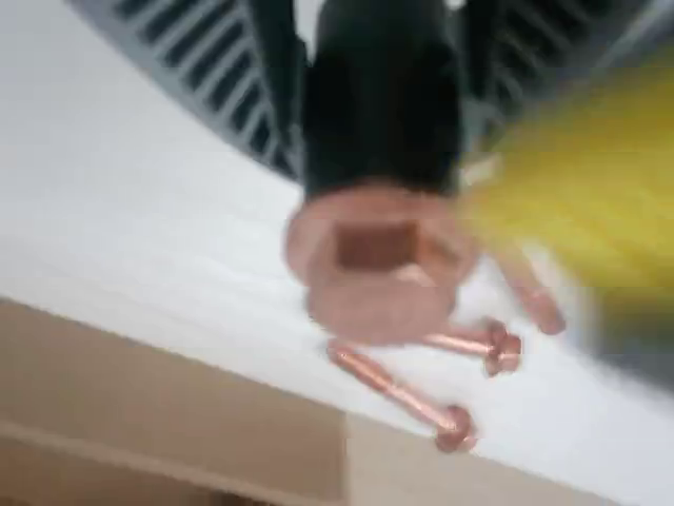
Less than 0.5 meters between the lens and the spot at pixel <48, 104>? yes
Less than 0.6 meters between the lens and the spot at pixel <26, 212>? yes
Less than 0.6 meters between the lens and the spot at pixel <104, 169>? yes
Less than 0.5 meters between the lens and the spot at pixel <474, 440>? yes
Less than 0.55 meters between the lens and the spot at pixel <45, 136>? yes
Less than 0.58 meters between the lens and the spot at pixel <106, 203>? yes
